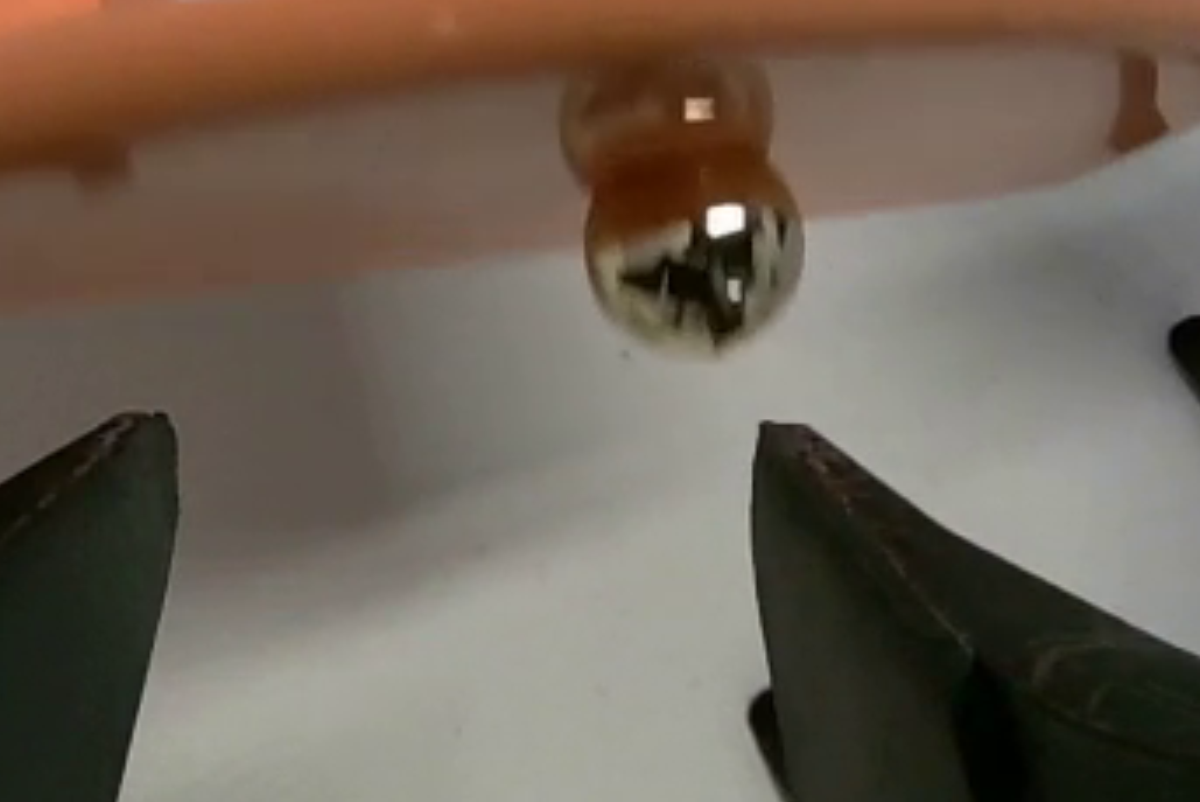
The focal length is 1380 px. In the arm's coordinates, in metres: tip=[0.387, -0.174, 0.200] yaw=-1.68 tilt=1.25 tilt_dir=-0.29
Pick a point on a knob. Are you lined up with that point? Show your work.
Knob: at (690, 215)
Going straight down, the gripper lands at: (90, 600)
Error right in the picture ≈ 0.006 m
Error up in the picture ≈ 0.016 m
Picture right, in the arm's axes = (cos(yaw), sin(yaw)) = (cos(-1.68), sin(-1.68)) = (-0.109, -0.994)
Picture up, in the arm's axes = (-sin(yaw), cos(yaw)) = (0.994, -0.109)
Move = error right × picture right + error up × picture up = 0.006 × (-0.109, -0.994) + 0.016 × (0.994, -0.109) = (0.015, -0.008) m
Goal = tip + move = (0.387, -0.174) + (0.015, -0.008) = (0.402, -0.182) m
Length of the move = √(0.015² + (-0.008)²) = 0.017 m
Lined up (within 0.02 m)? 0.017 < 0.02, so yes
